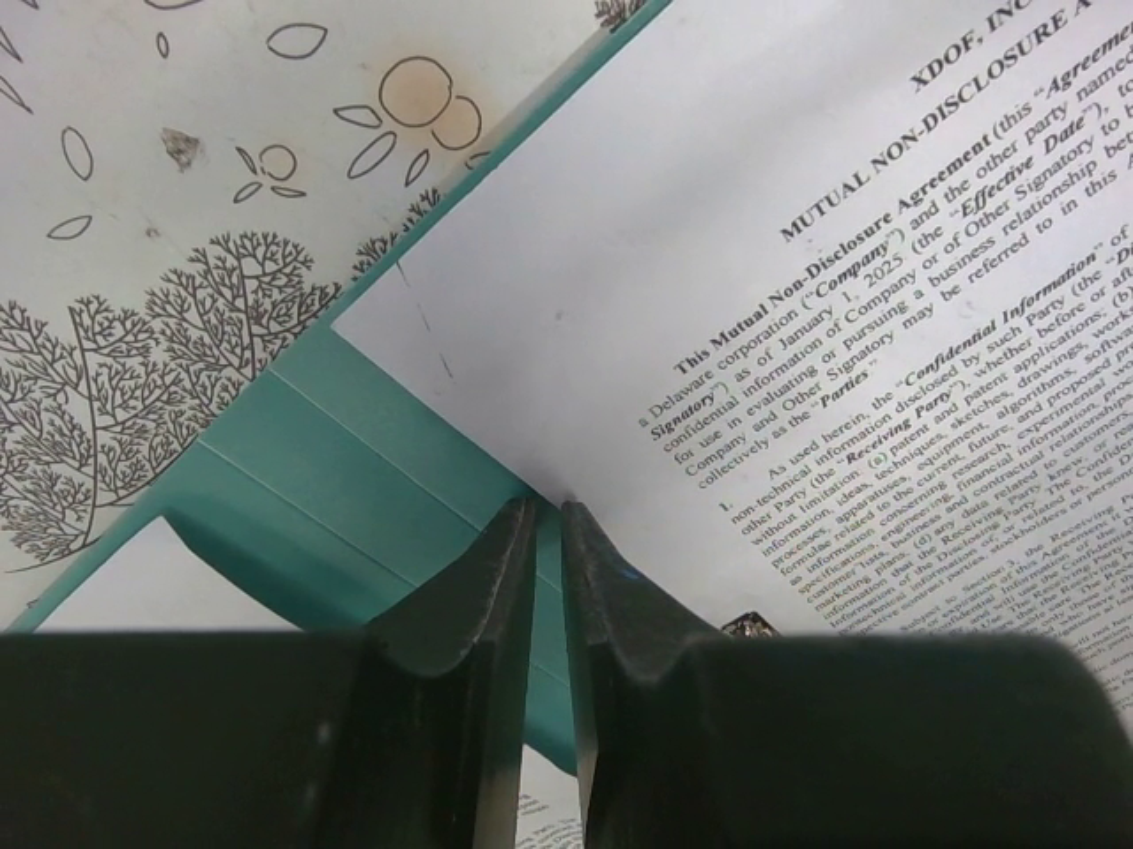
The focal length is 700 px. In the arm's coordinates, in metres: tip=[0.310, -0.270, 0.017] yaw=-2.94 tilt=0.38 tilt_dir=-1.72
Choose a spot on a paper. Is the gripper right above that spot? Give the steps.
Paper: at (785, 305)
Going straight down, the gripper lands at: (545, 511)
Offset right in the image: about 0.046 m
Offset up in the image: about 0.046 m
Image right, in the arm's axes = (cos(yaw), sin(yaw)) = (cos(-2.94), sin(-2.94)) = (-0.980, -0.200)
Image up, in the arm's axes = (-sin(yaw), cos(yaw)) = (0.200, -0.980)
Move = offset right * image right + offset up * image up = 0.046 * (-0.980, -0.200) + 0.046 * (0.200, -0.980) = (-0.036, -0.054) m
Goal = tip + move = (0.310, -0.270) + (-0.036, -0.054) = (0.274, -0.324) m
Distance to move = sqrt((-0.036)^2 + (-0.054)^2) = 0.065 m
Lined up (within 0.02 m)? 0.065 >= 0.02, so no
